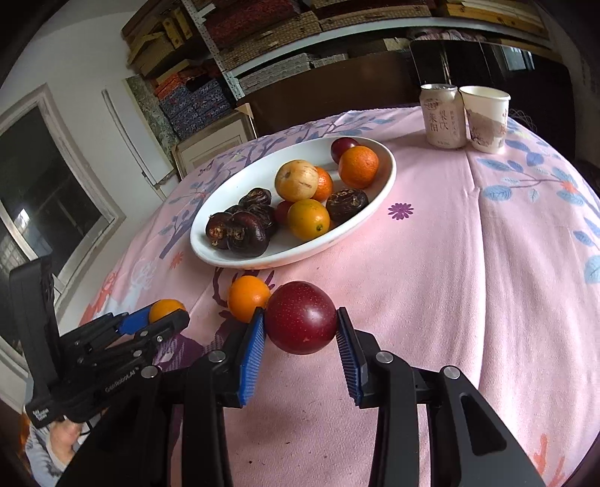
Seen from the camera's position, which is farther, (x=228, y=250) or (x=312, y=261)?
(x=228, y=250)

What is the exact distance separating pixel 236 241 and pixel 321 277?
0.090 m

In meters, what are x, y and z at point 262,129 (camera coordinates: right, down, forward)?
(-0.214, -0.691, 1.116)

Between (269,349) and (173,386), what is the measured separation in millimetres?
103

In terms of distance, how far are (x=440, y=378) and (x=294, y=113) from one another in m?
1.233

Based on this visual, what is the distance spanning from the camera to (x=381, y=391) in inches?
2.57

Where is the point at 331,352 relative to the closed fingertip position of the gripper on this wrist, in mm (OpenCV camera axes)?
(19, 28, 15)

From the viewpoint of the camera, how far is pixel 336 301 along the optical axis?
17.2 cm

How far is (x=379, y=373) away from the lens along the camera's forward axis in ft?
0.235

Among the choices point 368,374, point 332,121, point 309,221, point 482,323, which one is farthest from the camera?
point 332,121

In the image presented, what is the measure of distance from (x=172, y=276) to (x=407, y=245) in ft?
0.947

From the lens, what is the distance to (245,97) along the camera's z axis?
1014 mm

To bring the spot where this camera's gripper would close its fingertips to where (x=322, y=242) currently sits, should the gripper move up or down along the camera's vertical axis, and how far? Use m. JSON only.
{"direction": "up", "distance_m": 0.046}

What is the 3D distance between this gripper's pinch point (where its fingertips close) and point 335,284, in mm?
60

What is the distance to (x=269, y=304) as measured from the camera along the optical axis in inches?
4.54

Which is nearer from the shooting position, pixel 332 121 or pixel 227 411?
pixel 227 411

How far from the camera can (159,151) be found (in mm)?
1245

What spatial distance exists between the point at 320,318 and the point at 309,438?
8.0 cm

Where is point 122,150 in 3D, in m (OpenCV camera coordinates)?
(-1.106, -0.649, 0.997)

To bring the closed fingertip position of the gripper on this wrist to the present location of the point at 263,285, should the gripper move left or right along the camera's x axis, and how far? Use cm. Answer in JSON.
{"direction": "left", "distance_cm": 3.1}

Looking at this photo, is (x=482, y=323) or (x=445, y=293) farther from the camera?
(x=445, y=293)

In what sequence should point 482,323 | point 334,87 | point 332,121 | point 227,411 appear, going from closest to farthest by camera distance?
point 482,323 → point 227,411 → point 332,121 → point 334,87

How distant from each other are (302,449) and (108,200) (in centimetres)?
151.9

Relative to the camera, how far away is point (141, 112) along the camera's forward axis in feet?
3.405

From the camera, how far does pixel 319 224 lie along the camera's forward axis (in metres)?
0.188

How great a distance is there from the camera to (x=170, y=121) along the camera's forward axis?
49.09 inches

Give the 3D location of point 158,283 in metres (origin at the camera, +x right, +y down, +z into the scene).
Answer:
(-0.209, 0.040, 0.289)
